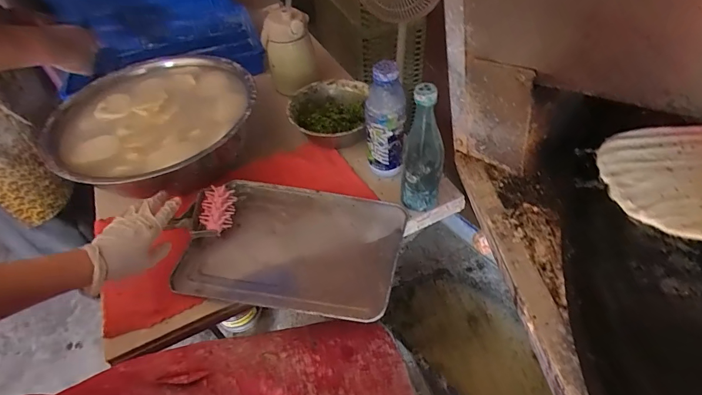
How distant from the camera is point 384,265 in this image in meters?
0.57

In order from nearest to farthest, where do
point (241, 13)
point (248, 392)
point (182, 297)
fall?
point (248, 392), point (182, 297), point (241, 13)

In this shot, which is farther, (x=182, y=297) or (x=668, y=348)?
(x=182, y=297)

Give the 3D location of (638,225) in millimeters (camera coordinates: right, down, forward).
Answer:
(309, 30, 406)

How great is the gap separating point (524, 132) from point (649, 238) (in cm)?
18.6

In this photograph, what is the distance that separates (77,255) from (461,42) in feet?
1.78

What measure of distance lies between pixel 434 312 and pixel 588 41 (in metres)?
0.61

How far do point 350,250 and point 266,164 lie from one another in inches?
11.53

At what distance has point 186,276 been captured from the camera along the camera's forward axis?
23.92 inches

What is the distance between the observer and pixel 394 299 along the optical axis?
0.85m

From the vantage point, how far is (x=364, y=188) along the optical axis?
2.402 feet

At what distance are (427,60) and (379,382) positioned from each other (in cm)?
128.4

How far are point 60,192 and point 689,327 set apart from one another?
1302mm

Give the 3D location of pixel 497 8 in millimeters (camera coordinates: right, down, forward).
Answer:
(173, -223, 448)

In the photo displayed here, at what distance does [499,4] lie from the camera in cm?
44.5

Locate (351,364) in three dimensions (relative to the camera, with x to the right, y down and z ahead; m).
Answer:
(0.001, 0.248, 0.567)

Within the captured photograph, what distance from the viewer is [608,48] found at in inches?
14.63

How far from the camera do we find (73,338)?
4.611 feet

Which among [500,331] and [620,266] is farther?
[500,331]

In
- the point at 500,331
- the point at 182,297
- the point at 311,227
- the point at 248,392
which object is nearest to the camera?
the point at 248,392

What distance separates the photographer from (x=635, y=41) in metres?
0.35

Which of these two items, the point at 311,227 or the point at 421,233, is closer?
the point at 311,227

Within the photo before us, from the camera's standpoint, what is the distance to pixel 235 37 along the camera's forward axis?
3.714 ft
